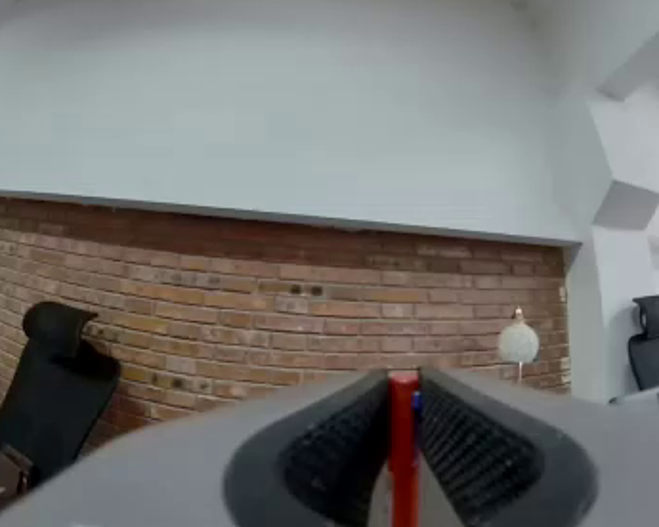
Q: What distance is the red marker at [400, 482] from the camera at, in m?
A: 0.105
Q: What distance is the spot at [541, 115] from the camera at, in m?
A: 1.027
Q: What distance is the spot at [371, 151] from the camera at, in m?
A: 0.963
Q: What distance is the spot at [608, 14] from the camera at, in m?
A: 0.624
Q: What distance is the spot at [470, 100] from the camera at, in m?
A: 1.028
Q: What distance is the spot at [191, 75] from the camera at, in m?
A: 1.030
